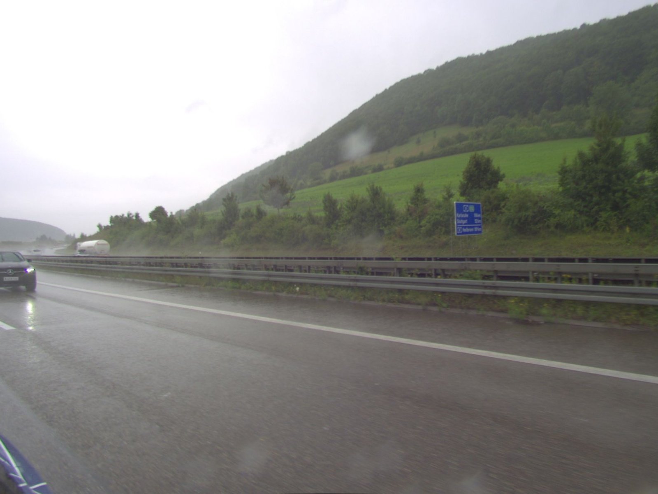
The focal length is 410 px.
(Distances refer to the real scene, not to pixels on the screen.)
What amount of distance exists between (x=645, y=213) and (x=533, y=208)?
6.85m

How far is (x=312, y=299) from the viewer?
12979 mm

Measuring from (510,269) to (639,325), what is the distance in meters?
2.45

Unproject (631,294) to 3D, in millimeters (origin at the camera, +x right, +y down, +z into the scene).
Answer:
(5607, 853, 7590)

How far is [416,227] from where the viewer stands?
128 ft

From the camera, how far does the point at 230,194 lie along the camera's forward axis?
73070 millimetres

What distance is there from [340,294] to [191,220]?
6928 cm

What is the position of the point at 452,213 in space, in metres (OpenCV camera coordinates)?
(11.19, -3.01, 37.21)

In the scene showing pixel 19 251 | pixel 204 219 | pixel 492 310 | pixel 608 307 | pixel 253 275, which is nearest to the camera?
pixel 19 251

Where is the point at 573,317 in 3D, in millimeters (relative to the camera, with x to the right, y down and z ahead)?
(4854, 1355, 8146)

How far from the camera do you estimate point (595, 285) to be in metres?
7.94

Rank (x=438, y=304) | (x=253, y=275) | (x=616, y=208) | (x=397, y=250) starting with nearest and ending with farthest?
1. (x=438, y=304)
2. (x=253, y=275)
3. (x=616, y=208)
4. (x=397, y=250)

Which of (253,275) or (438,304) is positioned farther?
(253,275)

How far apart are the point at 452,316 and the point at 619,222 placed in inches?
996

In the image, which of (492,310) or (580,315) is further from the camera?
(492,310)

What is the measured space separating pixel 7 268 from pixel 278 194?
43327 millimetres

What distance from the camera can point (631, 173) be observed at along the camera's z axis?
28337 mm

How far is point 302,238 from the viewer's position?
48.6 metres

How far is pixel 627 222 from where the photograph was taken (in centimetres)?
2800

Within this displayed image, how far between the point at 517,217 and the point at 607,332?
25747 mm

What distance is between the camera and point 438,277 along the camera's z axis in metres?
12.3

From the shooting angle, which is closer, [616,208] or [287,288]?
[287,288]

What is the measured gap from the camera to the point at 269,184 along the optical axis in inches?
2413
